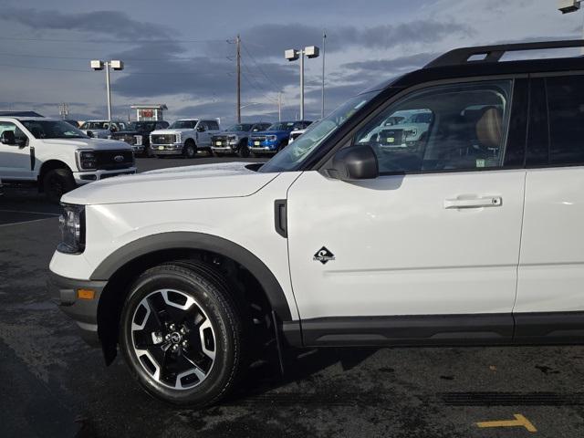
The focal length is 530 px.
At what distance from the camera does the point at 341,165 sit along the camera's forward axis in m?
2.72

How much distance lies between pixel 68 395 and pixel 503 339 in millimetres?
2566

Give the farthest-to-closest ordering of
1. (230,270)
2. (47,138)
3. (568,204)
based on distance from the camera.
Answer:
(47,138), (230,270), (568,204)

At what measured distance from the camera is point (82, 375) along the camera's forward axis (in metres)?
3.49

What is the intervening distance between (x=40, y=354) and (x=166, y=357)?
138 cm

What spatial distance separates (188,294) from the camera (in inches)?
114

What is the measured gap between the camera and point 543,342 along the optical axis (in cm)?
292

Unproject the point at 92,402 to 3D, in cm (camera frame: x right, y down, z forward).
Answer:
(-118, 109, 312)

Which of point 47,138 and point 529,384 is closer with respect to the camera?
point 529,384

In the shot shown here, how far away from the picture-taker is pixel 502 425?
2748 millimetres

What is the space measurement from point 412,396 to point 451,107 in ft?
5.57

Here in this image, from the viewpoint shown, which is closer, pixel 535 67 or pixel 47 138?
pixel 535 67

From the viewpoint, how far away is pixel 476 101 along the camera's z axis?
296cm

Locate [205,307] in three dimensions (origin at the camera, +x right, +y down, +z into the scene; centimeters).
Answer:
(-47, 49, 288)

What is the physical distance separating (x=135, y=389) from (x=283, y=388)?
93 centimetres

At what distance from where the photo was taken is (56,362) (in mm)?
3701

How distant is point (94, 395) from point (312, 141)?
2041 mm

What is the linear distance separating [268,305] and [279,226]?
1.89 feet

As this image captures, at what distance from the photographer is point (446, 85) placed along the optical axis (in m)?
2.95

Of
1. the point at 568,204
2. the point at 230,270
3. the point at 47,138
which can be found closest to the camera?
the point at 568,204

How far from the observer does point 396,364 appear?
140 inches

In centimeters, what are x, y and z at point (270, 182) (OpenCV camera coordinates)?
(-12, -20, 288)

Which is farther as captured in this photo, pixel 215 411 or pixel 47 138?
pixel 47 138
